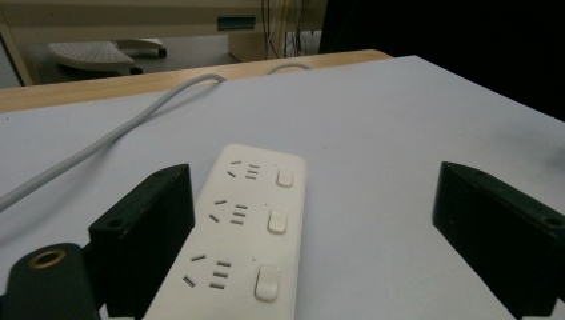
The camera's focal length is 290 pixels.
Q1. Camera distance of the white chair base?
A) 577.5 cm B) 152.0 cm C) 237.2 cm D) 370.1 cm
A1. B

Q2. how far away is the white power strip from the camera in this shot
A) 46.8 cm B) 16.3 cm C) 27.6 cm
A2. B

